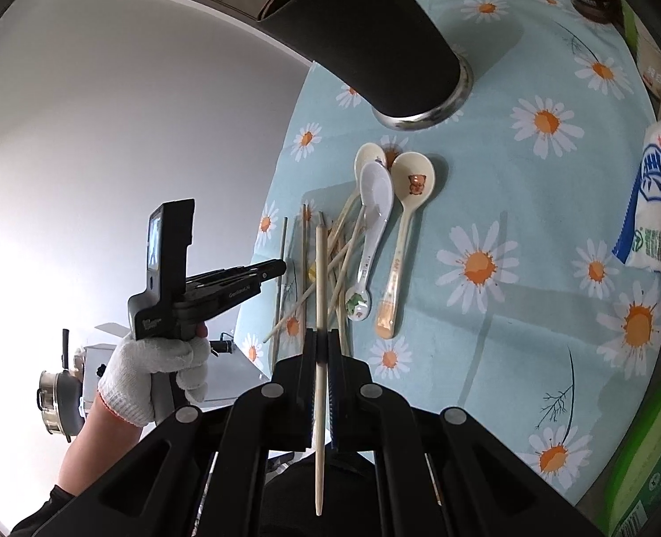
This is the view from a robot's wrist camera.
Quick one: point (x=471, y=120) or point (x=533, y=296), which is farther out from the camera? Point (x=471, y=120)
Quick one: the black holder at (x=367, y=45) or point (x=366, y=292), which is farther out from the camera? Point (x=366, y=292)
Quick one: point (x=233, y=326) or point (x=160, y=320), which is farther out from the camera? Point (x=233, y=326)
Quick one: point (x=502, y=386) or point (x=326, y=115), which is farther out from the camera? Point (x=326, y=115)
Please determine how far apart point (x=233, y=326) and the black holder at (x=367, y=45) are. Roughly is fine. 1545 millimeters
